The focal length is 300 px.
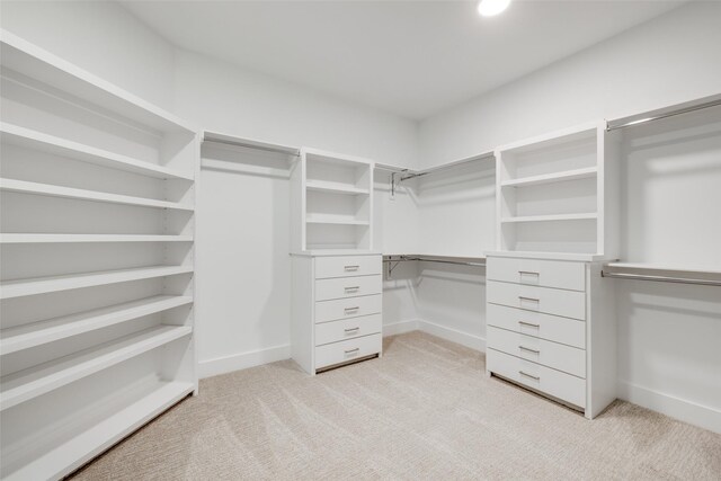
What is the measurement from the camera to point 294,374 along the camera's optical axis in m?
2.38

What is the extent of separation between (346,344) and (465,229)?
166cm

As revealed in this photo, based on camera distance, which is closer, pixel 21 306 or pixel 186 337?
pixel 21 306

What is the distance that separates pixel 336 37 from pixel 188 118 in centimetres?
127

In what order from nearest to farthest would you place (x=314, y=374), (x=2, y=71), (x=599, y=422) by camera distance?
1. (x=2, y=71)
2. (x=599, y=422)
3. (x=314, y=374)

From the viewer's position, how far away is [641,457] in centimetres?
145

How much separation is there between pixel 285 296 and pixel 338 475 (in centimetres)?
159

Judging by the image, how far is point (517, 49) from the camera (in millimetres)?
2230

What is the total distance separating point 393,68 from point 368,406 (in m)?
2.59

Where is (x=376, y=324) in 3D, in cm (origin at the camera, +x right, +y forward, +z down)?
(15, 270, 76)

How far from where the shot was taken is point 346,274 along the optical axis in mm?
2520

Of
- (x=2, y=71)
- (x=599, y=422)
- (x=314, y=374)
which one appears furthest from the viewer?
(x=314, y=374)

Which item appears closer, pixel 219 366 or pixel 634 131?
pixel 634 131

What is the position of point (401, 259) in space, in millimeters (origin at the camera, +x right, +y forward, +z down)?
(462, 3352, 215)

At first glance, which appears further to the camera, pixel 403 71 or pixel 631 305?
pixel 403 71

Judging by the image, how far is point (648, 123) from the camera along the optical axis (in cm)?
191

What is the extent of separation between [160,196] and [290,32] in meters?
1.45

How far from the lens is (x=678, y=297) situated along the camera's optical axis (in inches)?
71.1

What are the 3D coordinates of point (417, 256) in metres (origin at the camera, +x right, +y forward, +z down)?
(0.65, 3.42, 0.18)

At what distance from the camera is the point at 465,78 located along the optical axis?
2.65 m

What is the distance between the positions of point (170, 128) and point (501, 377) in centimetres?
297

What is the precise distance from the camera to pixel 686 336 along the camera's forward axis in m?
1.78

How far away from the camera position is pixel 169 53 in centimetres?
220
